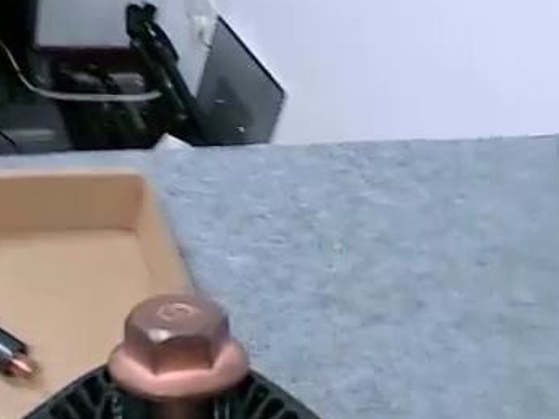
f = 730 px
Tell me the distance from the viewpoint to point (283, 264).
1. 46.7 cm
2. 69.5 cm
1

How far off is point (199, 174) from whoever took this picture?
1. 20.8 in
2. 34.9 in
1

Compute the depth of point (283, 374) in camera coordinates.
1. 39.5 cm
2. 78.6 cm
1

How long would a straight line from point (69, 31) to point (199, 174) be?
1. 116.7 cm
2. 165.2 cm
1

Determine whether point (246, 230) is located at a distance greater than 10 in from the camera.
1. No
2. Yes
2

